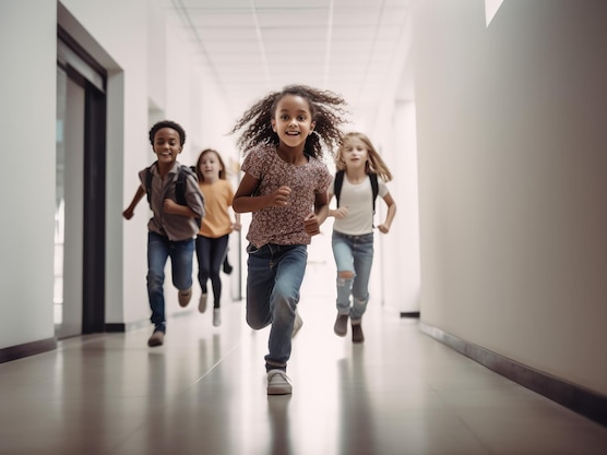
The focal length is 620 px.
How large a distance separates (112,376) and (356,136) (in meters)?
2.50

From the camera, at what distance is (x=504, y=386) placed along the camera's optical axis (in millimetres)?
2571

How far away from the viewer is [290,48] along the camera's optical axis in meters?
7.84

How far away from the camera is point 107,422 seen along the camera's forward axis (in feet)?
6.41

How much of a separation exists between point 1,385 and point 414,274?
5.44 m

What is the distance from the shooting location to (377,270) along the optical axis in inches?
451

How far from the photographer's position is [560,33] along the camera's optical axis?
2.16 metres

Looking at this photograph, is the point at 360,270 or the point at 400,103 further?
the point at 400,103

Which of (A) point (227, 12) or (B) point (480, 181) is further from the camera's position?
(A) point (227, 12)

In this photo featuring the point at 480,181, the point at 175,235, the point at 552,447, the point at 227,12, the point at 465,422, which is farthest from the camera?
the point at 227,12

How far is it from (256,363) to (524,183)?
5.44 ft

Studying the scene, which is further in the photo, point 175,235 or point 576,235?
point 175,235

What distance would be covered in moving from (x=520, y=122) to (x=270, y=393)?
1.50m

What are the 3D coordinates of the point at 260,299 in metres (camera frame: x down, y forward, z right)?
(0.33, 2.86, -0.20)

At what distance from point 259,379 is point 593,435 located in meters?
1.48

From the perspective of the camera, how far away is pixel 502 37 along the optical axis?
2833mm

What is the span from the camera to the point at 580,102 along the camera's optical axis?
201 cm

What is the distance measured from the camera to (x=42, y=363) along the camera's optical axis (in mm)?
3418

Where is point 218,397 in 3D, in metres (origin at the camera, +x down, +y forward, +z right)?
(0.65, 2.36, -0.32)

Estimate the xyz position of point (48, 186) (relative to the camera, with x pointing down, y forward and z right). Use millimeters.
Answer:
(-269, 4042, -1654)

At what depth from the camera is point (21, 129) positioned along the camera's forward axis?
3677mm

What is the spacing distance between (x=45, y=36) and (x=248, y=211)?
2.27 metres

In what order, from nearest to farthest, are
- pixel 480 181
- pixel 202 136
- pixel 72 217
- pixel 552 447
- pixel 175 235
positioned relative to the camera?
pixel 552 447 < pixel 480 181 < pixel 175 235 < pixel 72 217 < pixel 202 136
